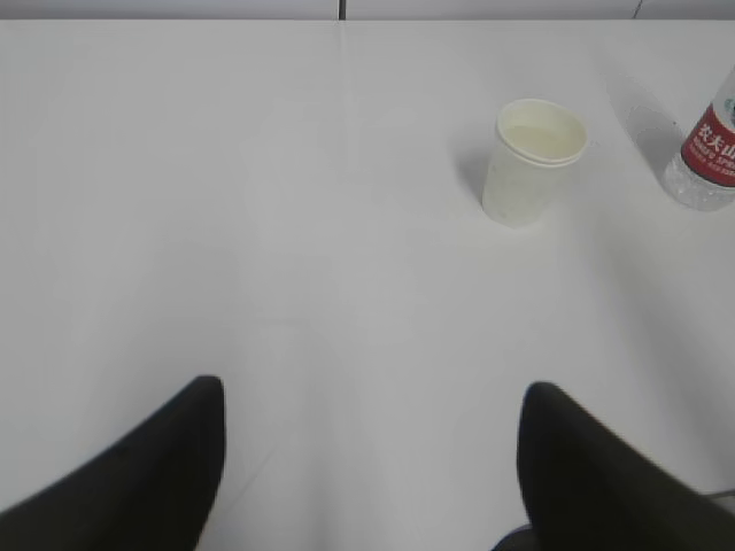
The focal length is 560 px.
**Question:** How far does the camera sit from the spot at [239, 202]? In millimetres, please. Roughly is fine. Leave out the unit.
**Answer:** 458

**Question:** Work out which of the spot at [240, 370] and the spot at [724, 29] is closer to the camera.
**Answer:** spot at [240, 370]

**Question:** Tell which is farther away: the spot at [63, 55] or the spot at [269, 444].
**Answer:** spot at [63, 55]

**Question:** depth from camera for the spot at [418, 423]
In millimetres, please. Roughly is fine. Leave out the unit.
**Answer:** 352

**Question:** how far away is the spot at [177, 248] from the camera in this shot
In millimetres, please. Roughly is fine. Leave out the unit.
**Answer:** 426

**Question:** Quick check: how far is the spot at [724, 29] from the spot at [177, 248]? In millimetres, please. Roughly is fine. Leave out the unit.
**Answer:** 669

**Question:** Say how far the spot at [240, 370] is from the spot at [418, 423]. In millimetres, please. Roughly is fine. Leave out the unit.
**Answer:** 119

